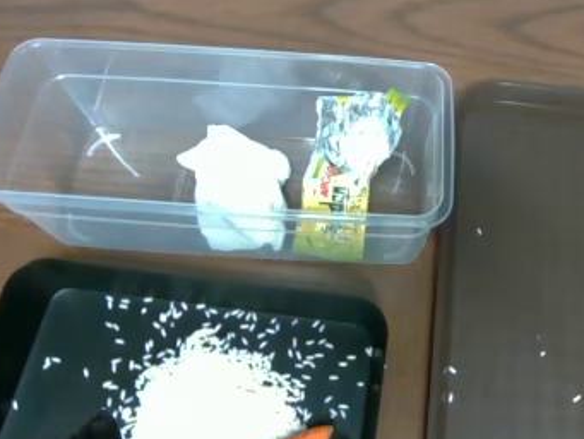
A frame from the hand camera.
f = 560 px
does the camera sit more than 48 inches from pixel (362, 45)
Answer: No.
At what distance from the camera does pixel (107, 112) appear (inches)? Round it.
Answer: Roughly 20 inches from the viewpoint.
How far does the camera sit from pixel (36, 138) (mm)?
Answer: Roughly 456 millimeters.
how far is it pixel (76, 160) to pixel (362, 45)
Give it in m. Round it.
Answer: Best guess: 0.28 meters.
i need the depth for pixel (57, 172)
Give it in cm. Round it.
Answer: Estimated at 49 centimeters.
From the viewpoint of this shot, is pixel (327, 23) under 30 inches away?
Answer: Yes.
